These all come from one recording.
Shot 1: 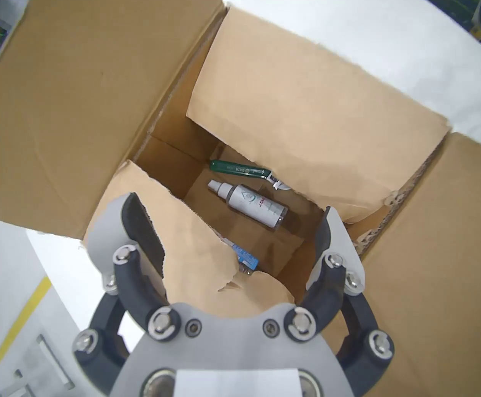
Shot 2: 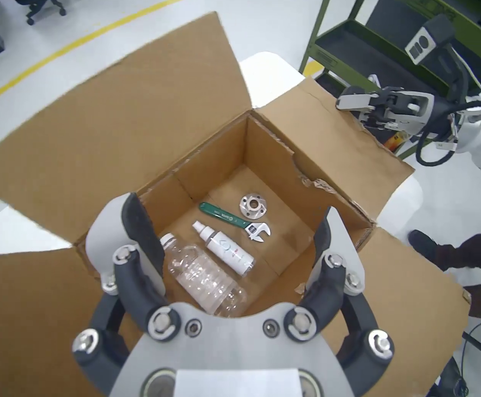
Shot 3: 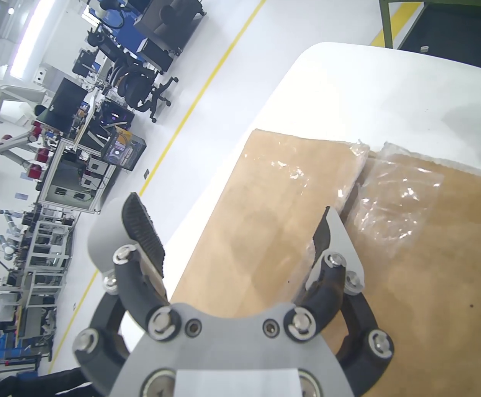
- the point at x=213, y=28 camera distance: 2.28 m
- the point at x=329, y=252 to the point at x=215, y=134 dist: 1.65 m
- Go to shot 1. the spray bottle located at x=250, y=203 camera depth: 0.29 m
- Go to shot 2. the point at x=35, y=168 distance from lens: 0.17 m
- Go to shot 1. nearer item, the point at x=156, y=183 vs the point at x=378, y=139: the point at x=378, y=139
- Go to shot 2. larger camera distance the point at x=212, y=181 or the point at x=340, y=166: the point at x=212, y=181
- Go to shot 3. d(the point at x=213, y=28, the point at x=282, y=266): 3.16 m
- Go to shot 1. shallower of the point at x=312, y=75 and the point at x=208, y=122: the point at x=312, y=75
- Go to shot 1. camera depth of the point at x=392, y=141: 0.14 m
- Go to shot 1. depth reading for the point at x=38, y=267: 1.22 m
